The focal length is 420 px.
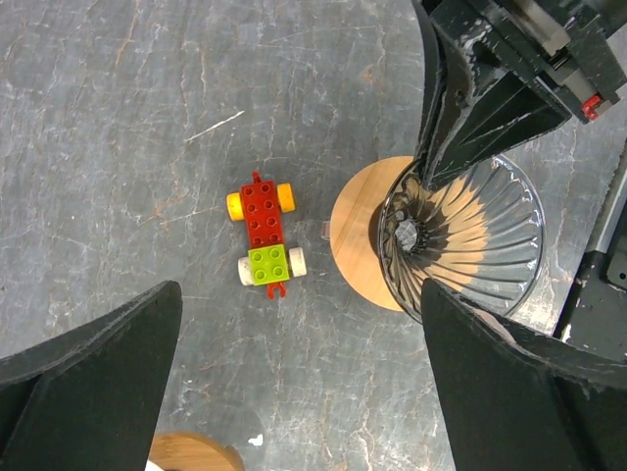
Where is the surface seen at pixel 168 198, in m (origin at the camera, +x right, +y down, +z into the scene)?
(-0.149, -0.038, 0.430)

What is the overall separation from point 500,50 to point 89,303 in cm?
41.5

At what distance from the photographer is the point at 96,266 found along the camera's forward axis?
422mm

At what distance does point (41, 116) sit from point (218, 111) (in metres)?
0.192

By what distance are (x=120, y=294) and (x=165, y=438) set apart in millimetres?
197

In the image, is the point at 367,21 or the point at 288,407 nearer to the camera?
the point at 288,407

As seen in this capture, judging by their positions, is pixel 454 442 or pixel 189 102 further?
pixel 189 102

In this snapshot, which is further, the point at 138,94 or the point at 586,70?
the point at 138,94

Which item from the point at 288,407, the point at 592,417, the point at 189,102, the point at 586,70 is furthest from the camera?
the point at 189,102

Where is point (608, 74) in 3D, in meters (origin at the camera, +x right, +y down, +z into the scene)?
(0.118, -0.064, 0.170)

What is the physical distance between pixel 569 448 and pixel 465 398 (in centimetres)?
4.3

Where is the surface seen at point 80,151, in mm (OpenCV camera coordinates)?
(-244, -88, 438)

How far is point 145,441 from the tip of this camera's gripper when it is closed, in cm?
6.5

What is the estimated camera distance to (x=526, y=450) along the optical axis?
0.261ft

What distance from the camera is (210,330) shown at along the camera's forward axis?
41.2cm

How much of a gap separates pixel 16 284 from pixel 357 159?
36.9cm

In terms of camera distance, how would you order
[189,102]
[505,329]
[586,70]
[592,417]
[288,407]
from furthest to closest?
[189,102] > [288,407] > [586,70] > [505,329] > [592,417]

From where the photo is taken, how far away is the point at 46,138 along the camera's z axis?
440 millimetres

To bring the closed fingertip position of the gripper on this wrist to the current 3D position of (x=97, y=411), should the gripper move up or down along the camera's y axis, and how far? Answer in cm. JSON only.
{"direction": "down", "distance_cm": 1.8}

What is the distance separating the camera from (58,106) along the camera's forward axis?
44.5cm

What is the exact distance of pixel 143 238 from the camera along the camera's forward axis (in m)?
0.425

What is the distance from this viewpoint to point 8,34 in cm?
45.7

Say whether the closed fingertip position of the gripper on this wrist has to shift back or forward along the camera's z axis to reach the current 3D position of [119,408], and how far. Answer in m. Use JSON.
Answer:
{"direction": "back", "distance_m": 0.051}

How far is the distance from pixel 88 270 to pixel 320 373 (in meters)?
0.254

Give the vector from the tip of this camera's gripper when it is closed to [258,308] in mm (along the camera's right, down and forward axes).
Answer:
(-49, 52, 265)

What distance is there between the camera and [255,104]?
441 mm

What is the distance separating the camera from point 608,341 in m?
0.404
